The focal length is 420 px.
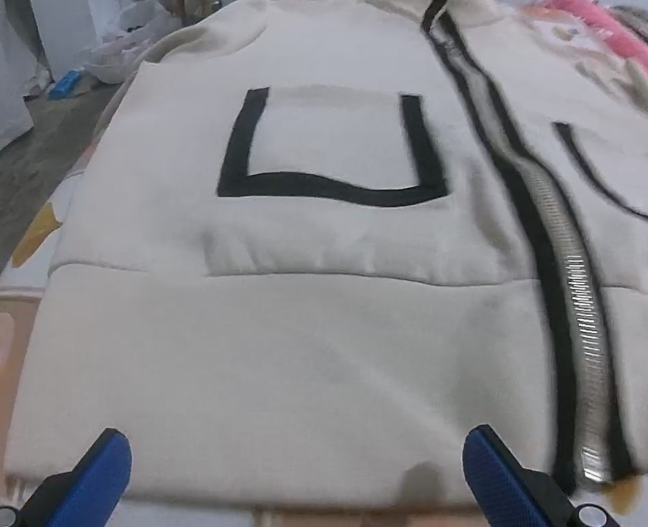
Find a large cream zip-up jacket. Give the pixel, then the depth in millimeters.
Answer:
(295, 319), 158 millimeters

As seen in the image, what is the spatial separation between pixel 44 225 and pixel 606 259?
0.316 metres

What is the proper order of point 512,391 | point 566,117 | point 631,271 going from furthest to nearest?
1. point 566,117
2. point 631,271
3. point 512,391

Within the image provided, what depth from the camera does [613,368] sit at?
14.1 cm

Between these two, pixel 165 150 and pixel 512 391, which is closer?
pixel 512 391

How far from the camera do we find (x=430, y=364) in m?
0.149

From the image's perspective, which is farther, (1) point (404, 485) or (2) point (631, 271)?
(2) point (631, 271)

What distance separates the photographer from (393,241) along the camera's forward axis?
0.623 feet

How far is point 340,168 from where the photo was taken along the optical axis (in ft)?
0.699

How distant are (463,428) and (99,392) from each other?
0.132 metres

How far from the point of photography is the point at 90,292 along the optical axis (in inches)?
6.33

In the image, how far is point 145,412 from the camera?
129 mm

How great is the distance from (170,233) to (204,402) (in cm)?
8.6

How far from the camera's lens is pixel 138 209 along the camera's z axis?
0.636 feet

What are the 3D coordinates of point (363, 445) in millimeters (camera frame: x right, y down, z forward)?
(13, 59, 126)

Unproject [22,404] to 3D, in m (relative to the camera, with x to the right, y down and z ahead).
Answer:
(-0.116, 0.051, 0.124)

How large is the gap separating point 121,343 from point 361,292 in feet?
0.321

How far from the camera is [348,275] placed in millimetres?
176
